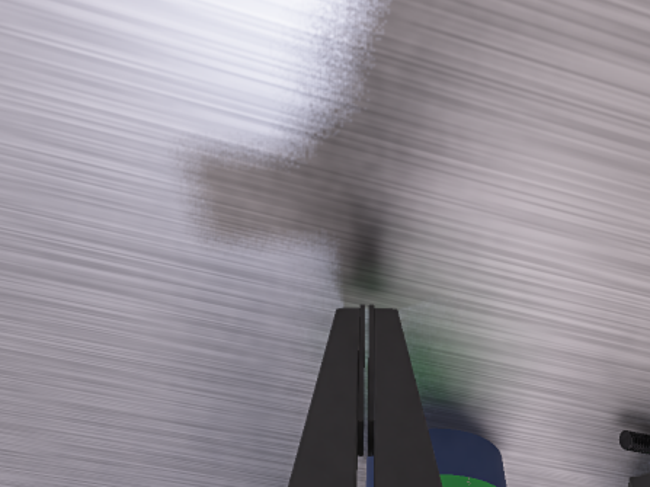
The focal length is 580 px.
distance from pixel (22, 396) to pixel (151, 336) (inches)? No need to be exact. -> About 2 in.
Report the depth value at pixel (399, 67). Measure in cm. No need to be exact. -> It's 10 cm away.
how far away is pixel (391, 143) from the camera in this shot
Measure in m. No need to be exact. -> Roughly 0.12 m.
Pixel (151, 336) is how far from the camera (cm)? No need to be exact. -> 17 cm or so.
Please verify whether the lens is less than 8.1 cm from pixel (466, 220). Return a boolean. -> False
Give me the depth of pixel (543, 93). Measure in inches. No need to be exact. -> It's roughly 4 in from the lens.
